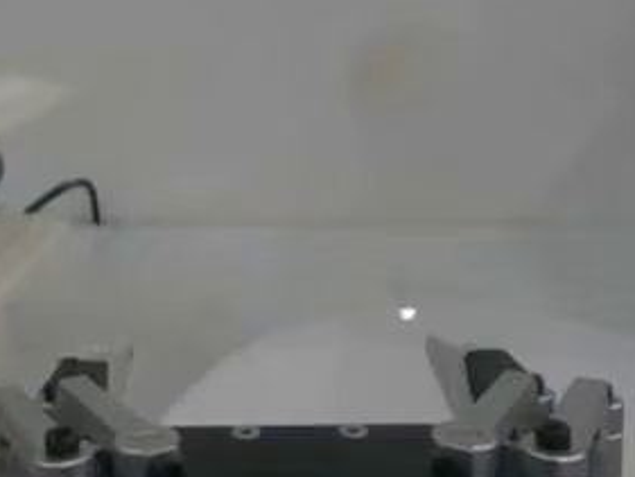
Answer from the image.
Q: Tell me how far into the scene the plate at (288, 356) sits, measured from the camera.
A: 18 in
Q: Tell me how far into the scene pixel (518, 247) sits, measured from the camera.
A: 25 in
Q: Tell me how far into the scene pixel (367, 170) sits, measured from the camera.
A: 26 in
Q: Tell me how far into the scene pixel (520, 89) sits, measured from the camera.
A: 25 in
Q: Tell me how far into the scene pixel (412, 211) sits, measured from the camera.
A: 26 in
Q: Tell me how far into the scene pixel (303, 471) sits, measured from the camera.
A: 6 in
